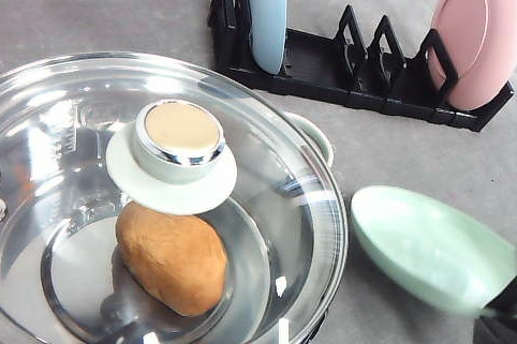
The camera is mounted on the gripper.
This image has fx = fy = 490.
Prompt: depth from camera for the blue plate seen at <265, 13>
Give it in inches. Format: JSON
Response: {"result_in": 19.0}

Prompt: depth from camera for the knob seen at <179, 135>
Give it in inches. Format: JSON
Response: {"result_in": 10.1}

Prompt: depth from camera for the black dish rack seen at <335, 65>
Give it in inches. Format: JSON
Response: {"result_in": 27.2}

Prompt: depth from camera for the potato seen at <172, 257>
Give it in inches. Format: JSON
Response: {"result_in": 12.7}

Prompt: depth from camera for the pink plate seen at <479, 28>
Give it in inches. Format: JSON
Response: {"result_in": 24.3}

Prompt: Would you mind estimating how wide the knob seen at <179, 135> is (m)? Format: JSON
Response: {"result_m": 0.062}

